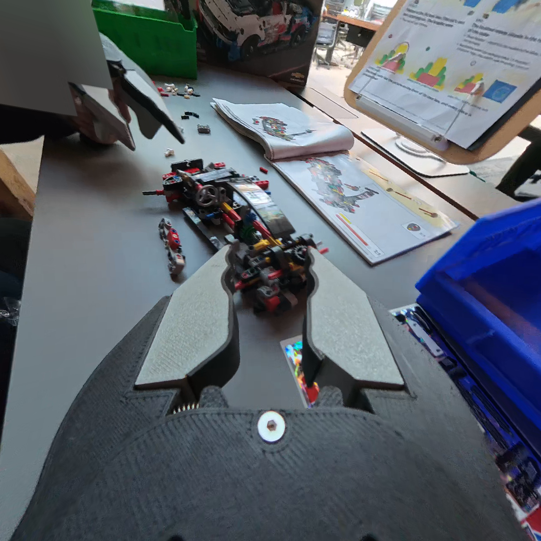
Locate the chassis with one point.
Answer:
(263, 272)

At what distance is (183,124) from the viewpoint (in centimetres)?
43.6

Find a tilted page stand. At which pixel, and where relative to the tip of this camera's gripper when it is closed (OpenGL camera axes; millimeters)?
(439, 73), offset (291, 326, -238)

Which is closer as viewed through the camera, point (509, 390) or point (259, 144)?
point (509, 390)

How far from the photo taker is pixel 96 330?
0.583 ft

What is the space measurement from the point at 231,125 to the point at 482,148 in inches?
17.29

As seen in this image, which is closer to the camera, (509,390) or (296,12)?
(509,390)

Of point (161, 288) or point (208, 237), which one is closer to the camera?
point (161, 288)

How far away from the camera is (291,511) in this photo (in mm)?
39

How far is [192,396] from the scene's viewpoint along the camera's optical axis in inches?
2.52

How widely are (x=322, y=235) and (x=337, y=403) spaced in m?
0.253

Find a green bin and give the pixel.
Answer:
[146, 44]

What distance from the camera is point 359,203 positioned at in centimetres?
34.8

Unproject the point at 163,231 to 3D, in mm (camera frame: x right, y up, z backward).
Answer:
(-112, 41, -239)

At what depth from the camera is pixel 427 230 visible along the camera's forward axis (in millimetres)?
328

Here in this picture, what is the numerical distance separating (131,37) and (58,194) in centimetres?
53.1

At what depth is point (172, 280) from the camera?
216 mm

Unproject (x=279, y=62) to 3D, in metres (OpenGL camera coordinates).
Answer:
(0.028, 0.668, -0.728)

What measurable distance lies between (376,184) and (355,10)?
5747 mm

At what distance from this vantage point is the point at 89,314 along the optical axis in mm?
184
